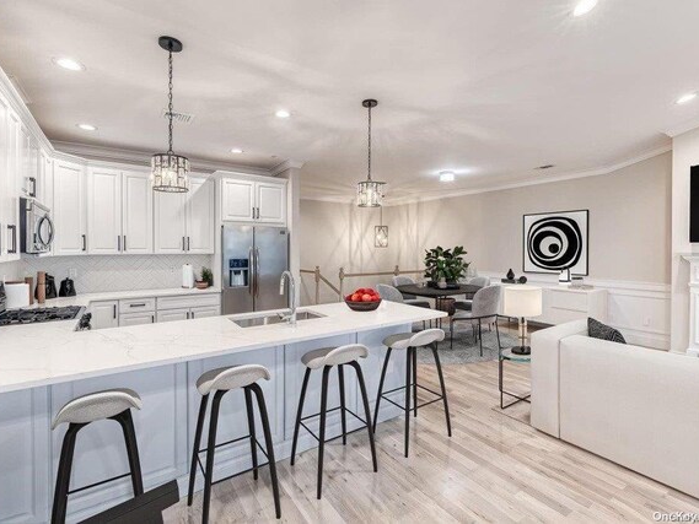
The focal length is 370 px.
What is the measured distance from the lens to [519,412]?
3.22m

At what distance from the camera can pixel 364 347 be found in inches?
92.6

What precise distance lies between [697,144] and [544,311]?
291cm

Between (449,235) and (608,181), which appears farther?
(449,235)

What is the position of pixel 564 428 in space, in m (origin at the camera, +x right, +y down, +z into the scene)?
(1.54, 1.20, 2.73)

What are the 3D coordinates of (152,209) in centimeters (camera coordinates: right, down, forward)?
(-242, -65, 455)

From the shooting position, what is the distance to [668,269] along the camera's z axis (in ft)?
16.3

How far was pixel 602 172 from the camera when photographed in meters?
5.72

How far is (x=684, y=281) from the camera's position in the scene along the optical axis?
4.35m

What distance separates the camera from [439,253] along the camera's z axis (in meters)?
5.65

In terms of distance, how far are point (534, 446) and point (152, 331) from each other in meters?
2.70

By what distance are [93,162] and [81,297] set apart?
5.00ft

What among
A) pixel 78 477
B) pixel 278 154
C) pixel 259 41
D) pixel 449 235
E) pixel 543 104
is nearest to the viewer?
pixel 78 477

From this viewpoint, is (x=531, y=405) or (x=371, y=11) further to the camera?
(x=531, y=405)

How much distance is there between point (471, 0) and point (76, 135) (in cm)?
415

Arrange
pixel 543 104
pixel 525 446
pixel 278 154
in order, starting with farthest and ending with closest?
pixel 278 154
pixel 543 104
pixel 525 446

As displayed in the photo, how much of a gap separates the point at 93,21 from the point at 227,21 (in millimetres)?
748

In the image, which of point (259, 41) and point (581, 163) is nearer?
point (259, 41)

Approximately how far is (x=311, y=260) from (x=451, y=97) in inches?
243

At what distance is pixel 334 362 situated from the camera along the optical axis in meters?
2.25

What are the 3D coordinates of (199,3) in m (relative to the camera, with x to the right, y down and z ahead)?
(-0.79, -1.35, 1.94)

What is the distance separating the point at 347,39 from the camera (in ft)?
7.48

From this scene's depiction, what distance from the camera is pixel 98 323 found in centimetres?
390
